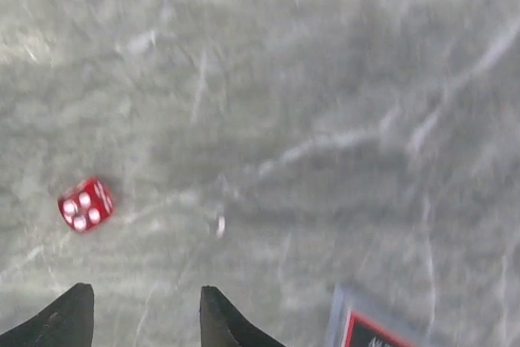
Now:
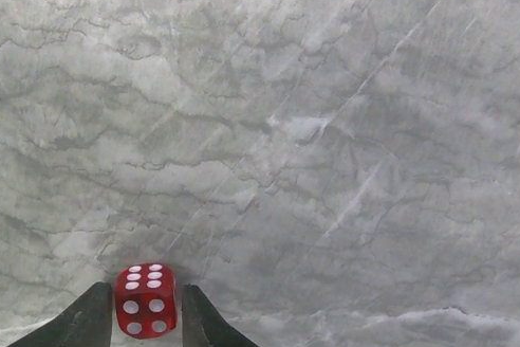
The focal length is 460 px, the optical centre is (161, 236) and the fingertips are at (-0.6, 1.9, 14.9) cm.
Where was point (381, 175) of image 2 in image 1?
[209, 55]
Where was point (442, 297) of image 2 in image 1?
[305, 130]
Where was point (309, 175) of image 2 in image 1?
[159, 74]
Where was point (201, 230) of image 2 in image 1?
[106, 143]
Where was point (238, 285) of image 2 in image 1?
[151, 175]
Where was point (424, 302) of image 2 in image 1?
[293, 138]
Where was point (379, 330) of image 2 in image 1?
[273, 173]
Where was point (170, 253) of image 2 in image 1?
[93, 168]
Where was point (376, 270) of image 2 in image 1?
[244, 127]
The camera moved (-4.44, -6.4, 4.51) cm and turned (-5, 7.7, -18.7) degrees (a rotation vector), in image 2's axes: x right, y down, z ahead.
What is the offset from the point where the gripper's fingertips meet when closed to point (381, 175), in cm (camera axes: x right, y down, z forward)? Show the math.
Same point in image 1: (209, 55)
Lens distortion: small
Without the rotation = (209, 55) rotated by (5, -7.7, 18.7) degrees = (212, 26)
Parallax in x = 212 − 381 = -169 px
Pixels from centre = 212 − 161 = 51 px
Depth = (focal length × move right − pixels from centre × move ahead) / parallax = (460 × (-4.44) − 51 × 4.51) / (-169) = (-2042.4 − 230.01) / (-169) = -2272.41 / (-169) = 13.4 cm
Right of the camera = (x − centre x) × depth / focal length = (381 − 161) × 13.4 / 460 = 6.4 cm
Down from the camera = (y − centre y) × depth / focal length = (175 − 236) × 13.4 / 460 = -1.8 cm
From the fingertips = (right, down, depth) − fingertips = (6.4, -1.8, 13.4) − (-0.6, 1.9, 14.9) = (7.0, -3.7, -1.5) cm
Would the fingertips close on that exact spot? no
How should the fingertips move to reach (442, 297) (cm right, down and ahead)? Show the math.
Same point in image 1: (305, 130)
Lens distortion: small
Without the rotation = (305, 130) rotated by (5, -7.7, 18.7) degrees = (275, 134)
Parallax in x = 275 − 442 = -167 px
Pixels from centre = 275 − 161 = 114 px
Depth = (focal length × move right − pixels from centre × move ahead) / parallax = (460 × (-4.44) − 114 × 4.51) / (-167) = (-2042.4 − 514.14) / (-167) = -2556.54 / (-167) = 15.3 cm
Right of the camera = (x − centre x) × depth / focal length = (442 − 161) × 15.3 / 460 = 9.3 cm
Down from the camera = (y − centre y) × depth / focal length = (297 − 236) × 15.3 / 460 = 2.0 cm
From the fingertips = (right, down, depth) − fingertips = (9.3, 2.0, 15.3) − (-0.6, 1.9, 14.9) = (9.9, 0.1, 0.4) cm
Would the fingertips close on that exact spot? no
